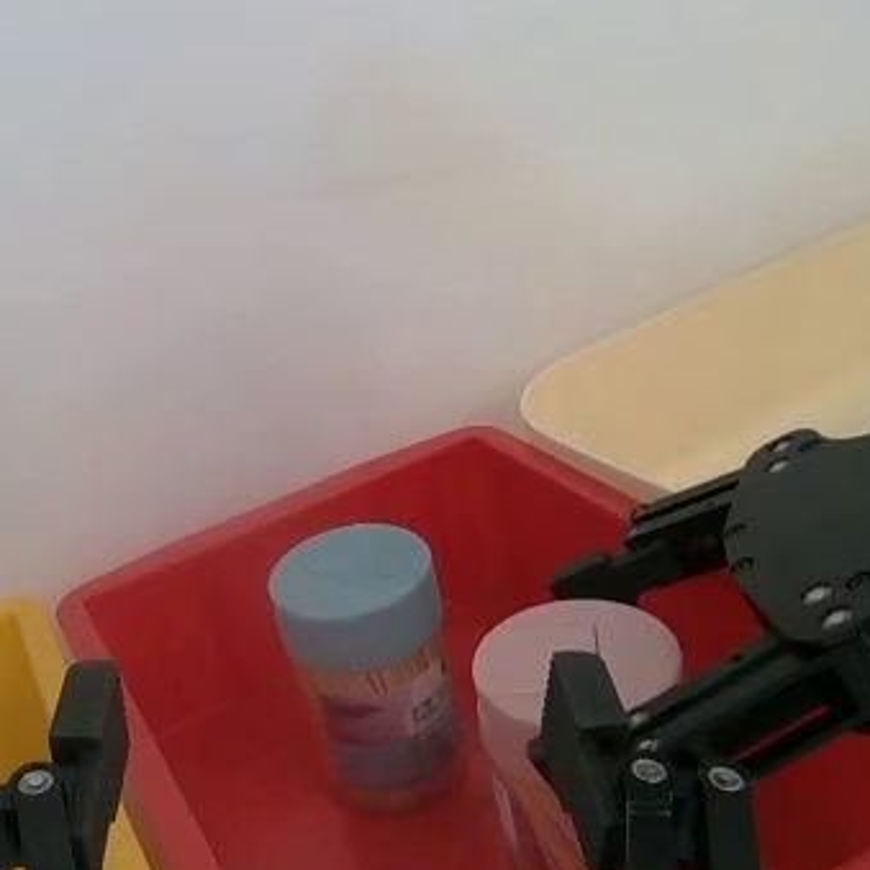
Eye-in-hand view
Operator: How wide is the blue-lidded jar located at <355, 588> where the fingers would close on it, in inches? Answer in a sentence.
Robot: A grasp on the blue-lidded jar located at <355, 588> requires a jaw opening of about 1.7 in.
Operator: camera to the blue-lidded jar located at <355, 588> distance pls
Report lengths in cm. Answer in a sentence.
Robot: The blue-lidded jar located at <355, 588> appears at a camera distance of 29.9 cm.
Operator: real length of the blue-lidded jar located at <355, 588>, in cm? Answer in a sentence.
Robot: In real life, the blue-lidded jar located at <355, 588> is about 9.2 cm long.
